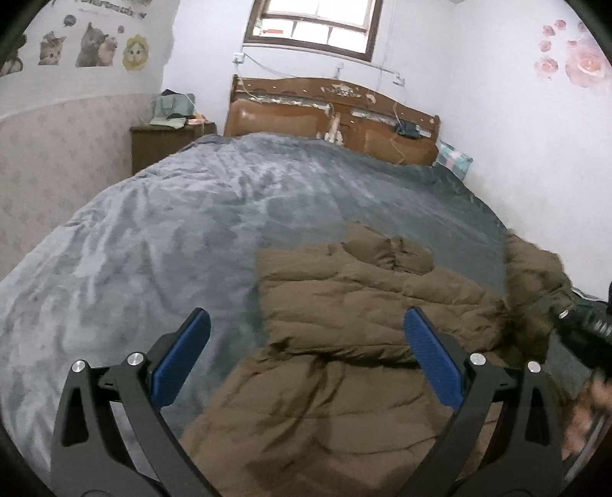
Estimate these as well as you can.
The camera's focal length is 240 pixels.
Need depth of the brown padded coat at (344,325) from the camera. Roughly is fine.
~218 mm
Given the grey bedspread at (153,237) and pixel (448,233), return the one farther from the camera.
pixel (448,233)
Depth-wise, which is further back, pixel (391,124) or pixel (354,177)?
pixel (391,124)
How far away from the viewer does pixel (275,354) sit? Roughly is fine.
~219 mm
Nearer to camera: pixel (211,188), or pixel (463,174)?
pixel (211,188)
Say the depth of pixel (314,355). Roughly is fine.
~218 mm
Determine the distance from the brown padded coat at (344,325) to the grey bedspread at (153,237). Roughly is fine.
~362 mm
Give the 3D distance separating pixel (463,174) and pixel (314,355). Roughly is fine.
~1793 mm
